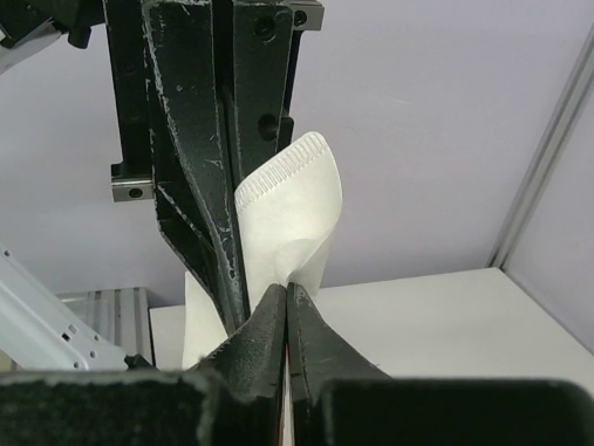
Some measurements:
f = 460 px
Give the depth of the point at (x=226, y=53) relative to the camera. About 162mm from the camera.
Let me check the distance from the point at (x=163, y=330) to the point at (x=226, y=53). The distance is about 602mm.
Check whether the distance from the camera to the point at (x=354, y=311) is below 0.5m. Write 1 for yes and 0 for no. 0
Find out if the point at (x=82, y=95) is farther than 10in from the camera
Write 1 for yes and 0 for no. 1
